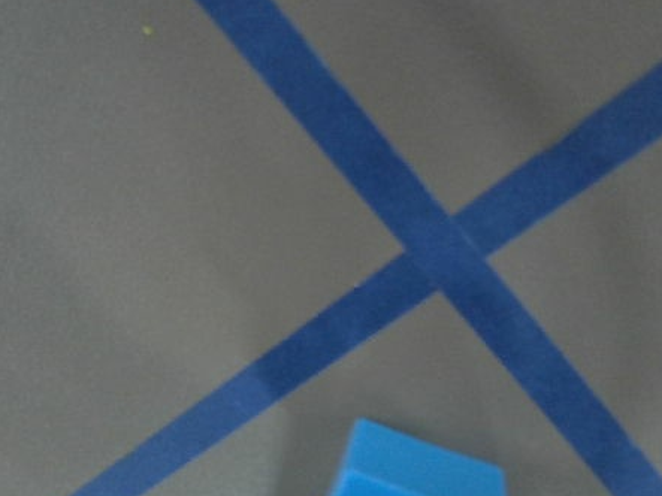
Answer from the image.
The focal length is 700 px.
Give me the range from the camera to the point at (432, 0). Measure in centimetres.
11.3 centimetres.

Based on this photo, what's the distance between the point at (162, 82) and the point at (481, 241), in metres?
0.064 metres.

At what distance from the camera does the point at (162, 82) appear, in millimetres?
124 millimetres.

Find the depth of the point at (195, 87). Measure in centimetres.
12.3 centimetres.

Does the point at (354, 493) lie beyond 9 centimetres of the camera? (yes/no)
Yes.

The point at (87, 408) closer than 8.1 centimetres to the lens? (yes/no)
No.

